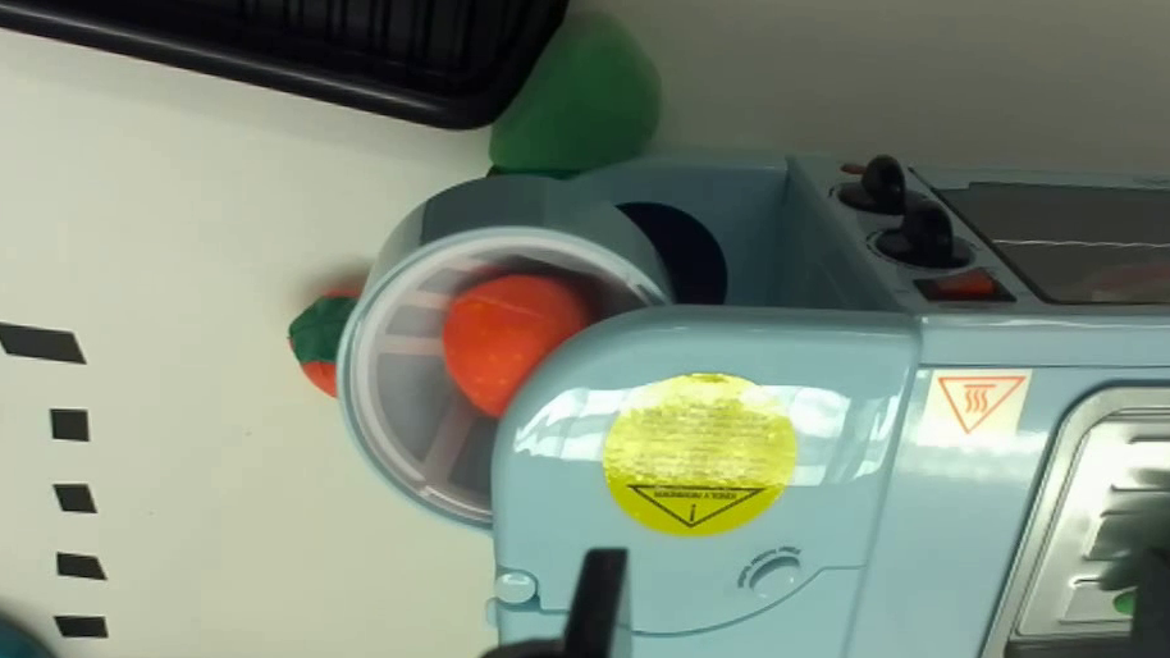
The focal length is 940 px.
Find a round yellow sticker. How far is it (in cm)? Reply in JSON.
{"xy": [700, 439], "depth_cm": 30.9}
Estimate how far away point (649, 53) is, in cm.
43.0
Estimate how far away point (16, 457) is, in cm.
50.9
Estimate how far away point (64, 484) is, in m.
0.52
